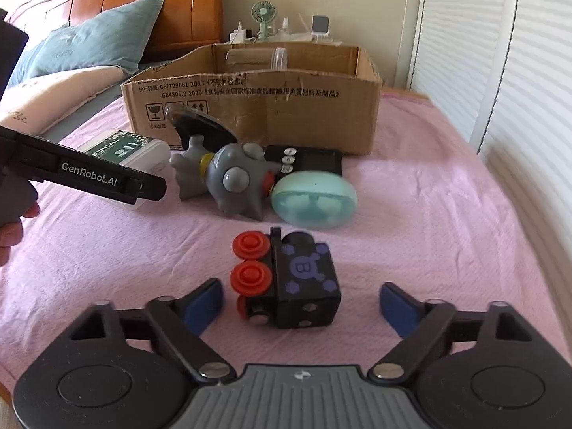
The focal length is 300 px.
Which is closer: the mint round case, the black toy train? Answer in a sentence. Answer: Of the two, the mint round case and the black toy train, the one nearest the camera is the black toy train.
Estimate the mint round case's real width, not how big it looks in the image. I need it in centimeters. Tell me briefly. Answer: The mint round case is roughly 5.9 cm across.
